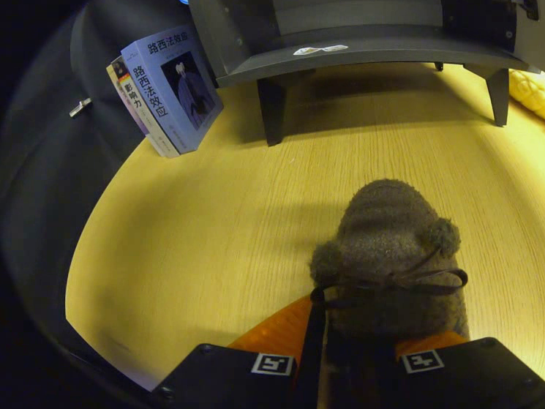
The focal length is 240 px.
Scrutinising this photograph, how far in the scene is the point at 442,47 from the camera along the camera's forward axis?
0.158 m

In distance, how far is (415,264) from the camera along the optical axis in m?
0.104

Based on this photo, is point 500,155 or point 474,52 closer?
point 474,52

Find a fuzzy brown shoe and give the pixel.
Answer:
(390, 251)

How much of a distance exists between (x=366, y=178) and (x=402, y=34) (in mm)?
260

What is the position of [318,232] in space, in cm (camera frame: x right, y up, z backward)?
(4.3, -3.0, -22.4)

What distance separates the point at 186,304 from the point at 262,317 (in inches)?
3.61

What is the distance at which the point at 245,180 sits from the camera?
0.307m

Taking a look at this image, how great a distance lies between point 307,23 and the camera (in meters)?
0.359

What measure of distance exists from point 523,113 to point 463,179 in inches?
9.83

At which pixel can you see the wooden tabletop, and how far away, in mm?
[200, 237], 276 mm

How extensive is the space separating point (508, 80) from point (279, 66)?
0.287 meters

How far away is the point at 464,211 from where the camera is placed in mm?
174

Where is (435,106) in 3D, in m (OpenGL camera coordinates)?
(0.236, 0.175, -0.273)

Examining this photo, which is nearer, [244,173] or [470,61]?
[470,61]

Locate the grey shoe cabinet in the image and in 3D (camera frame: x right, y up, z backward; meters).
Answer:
(347, 17), at (0.109, 0.438, -0.327)

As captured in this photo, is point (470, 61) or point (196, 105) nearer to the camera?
point (470, 61)

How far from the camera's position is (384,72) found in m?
0.378

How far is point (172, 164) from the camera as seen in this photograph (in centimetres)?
40.6

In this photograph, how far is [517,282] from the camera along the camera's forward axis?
0.370 ft
